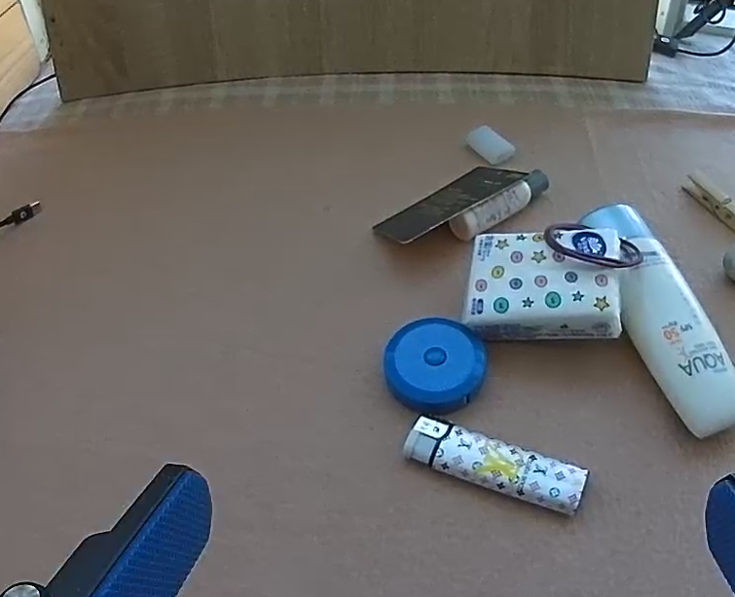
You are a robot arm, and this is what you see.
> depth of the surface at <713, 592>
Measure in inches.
Roughly 8.0 in.
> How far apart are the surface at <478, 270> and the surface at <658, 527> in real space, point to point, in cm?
I get 15.2 cm.
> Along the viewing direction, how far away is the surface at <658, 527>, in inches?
Approximately 9.0 in.
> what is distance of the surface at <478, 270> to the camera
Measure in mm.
295 mm from the camera.
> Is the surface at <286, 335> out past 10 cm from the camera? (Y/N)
Y
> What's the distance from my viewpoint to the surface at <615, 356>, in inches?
Looks like 11.3 in.
